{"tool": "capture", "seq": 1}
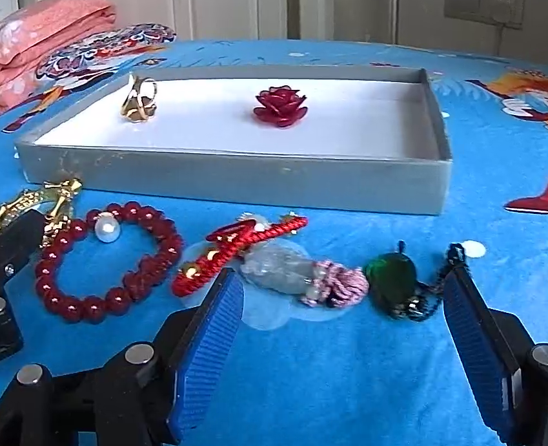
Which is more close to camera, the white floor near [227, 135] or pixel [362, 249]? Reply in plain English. Pretty sure it's pixel [362, 249].
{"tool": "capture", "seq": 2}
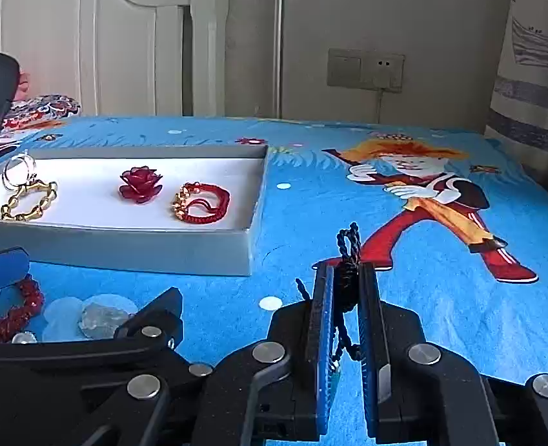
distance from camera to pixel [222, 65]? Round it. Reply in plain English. 94 centimeters or so.
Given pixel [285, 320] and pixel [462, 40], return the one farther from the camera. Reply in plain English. Looks like pixel [462, 40].
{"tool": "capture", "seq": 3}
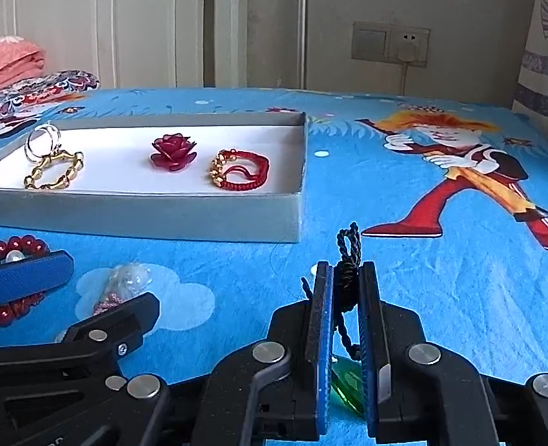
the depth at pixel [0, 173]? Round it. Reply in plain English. I'd estimate 32 centimeters.
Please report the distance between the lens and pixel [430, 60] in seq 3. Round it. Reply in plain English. About 78 centimeters from the camera.
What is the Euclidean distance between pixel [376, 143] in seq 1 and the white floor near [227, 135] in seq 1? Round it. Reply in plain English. That's roughly 11 centimeters.
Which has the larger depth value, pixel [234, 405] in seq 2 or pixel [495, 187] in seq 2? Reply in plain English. That's pixel [495, 187] in seq 2.
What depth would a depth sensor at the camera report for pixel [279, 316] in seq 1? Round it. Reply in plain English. Its depth is about 16 centimeters.
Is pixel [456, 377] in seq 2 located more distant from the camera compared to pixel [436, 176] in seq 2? No
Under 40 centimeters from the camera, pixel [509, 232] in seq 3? Yes
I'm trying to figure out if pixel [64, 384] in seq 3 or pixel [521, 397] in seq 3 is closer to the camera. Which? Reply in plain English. Pixel [521, 397] in seq 3 is nearer.
